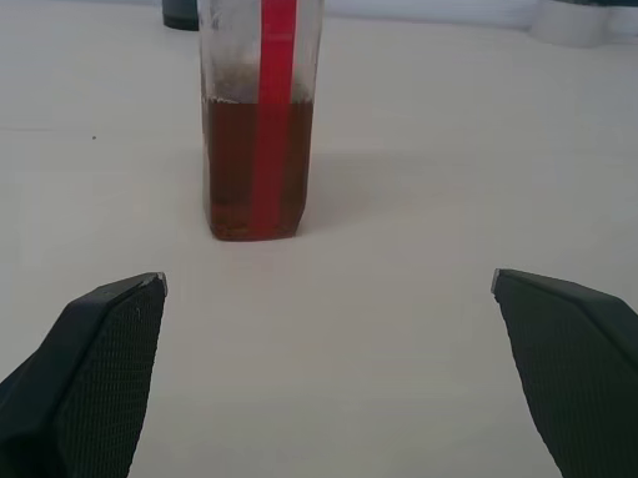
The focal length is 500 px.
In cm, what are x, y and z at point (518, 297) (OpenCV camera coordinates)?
(3.7, 1.1, 9.4)

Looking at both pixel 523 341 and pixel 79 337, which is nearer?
pixel 79 337

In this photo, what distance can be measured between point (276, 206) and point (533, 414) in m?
0.137

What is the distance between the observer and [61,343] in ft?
0.214

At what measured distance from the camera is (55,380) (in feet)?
0.195

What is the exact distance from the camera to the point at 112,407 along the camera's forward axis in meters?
0.069

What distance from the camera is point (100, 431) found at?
0.066 metres

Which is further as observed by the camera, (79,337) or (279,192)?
(279,192)

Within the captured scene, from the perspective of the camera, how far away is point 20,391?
5.8cm

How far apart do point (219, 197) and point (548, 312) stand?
5.65 inches

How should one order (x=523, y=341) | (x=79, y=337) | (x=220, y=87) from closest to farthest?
(x=79, y=337), (x=523, y=341), (x=220, y=87)

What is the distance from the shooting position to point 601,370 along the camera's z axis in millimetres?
72

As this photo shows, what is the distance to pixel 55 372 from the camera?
0.060 meters

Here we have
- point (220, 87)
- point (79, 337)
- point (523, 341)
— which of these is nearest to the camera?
point (79, 337)

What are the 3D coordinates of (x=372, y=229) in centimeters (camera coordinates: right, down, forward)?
(2.3, -0.4, 22.1)

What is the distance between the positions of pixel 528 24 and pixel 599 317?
2.223 feet

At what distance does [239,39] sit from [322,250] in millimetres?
86

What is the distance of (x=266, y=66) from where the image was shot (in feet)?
0.587

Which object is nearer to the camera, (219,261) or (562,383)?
(562,383)

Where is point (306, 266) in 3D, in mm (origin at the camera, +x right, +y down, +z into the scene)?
(-5, 11, 192)

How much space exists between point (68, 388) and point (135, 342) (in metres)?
0.021

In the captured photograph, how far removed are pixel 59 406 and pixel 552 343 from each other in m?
0.074

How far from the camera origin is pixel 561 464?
0.261ft
